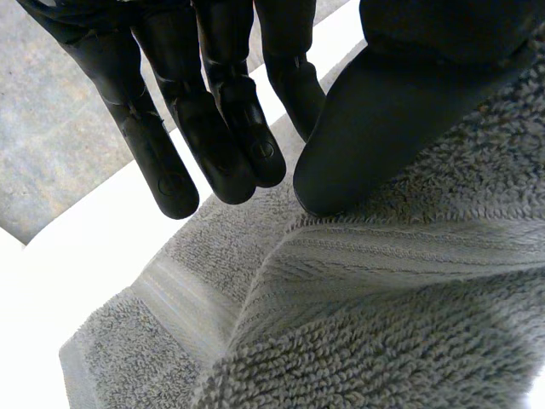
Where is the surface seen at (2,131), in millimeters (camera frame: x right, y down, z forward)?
(-450, -126, 550)

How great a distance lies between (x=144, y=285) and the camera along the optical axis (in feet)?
0.804

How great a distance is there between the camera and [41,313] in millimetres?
368

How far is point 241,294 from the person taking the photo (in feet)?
0.626

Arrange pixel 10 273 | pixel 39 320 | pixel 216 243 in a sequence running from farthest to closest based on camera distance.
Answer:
pixel 10 273
pixel 39 320
pixel 216 243

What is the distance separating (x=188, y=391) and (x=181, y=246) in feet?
0.381

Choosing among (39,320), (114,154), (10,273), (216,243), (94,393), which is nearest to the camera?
(94,393)

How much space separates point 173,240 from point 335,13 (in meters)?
0.635

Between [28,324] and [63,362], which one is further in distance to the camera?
[28,324]

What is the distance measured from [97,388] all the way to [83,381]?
0.018 meters

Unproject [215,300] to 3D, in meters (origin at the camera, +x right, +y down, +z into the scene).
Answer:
(-0.035, 0.056, 0.201)

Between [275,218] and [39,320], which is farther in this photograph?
[39,320]

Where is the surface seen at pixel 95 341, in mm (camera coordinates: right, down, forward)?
(-117, 89, 219)

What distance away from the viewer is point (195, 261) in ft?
0.774

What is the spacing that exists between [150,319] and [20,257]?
1.573 ft

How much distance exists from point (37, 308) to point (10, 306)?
75mm

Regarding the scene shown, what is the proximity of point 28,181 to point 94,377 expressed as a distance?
1.746 ft

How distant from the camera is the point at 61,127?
58.1 centimetres

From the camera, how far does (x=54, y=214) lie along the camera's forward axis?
0.625m

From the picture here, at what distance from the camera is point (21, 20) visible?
0.513 m

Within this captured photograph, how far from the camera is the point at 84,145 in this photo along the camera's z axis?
0.605m

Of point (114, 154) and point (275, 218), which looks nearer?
point (275, 218)

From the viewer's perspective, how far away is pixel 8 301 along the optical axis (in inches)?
17.18
